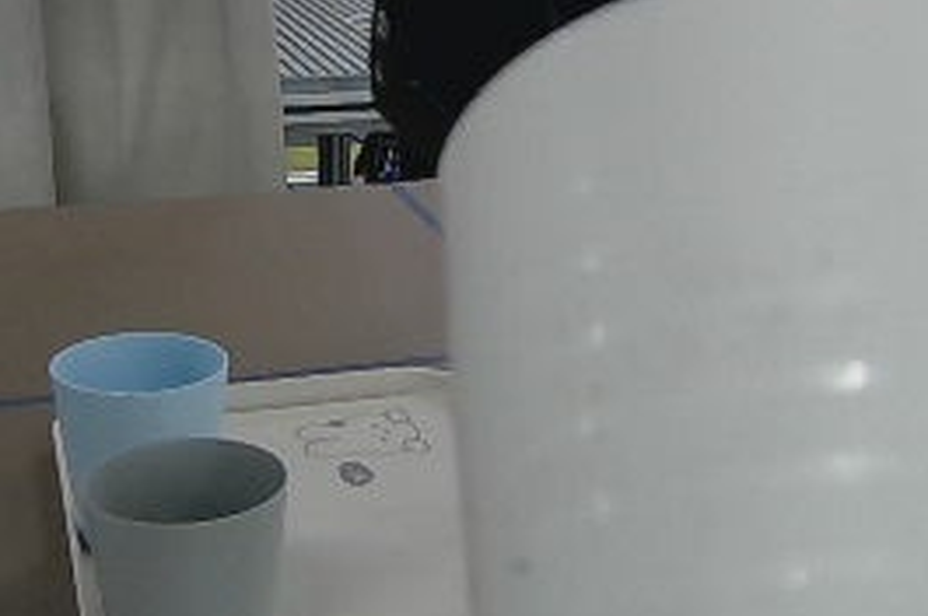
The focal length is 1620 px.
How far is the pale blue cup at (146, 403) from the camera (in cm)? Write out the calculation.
Physical size ≈ 7.2 cm
Endpoints: (61, 422), (226, 387)
Size in pixels = sqrt((226 - 61)^2 + (422 - 387)^2) = 169 px
Distance from the camera = focal length * physical size / size in pixels = 1620 * 7.2 / 169 = 69.0 cm
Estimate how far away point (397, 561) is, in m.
0.721
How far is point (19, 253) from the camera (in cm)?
114.9
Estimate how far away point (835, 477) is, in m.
0.140
